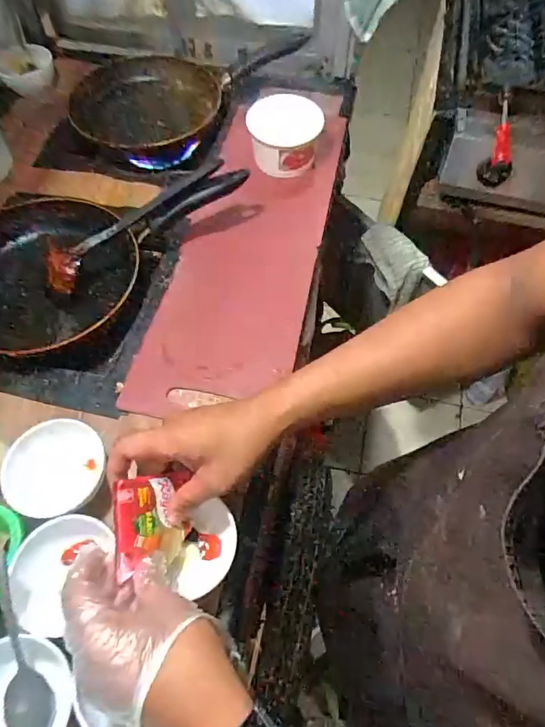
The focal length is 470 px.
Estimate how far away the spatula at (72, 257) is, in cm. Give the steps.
Edges: (57, 291), (218, 158)
Real size ≈ 25.5 cm
Apparent size = √((218 - 57)² + (291 - 158)²) = 209 px
Depth = focal length · real size / apparent size = 470 · 25.5 / 209 = 57.3 cm
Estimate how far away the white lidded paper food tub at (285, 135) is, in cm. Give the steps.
Edges: (285, 93), (285, 178)
Real size ≈ 12.3 cm
Apparent size = 178 - 93 = 85 px
Depth = focal length · real size / apparent size = 470 · 12.3 / 85 = 68.0 cm
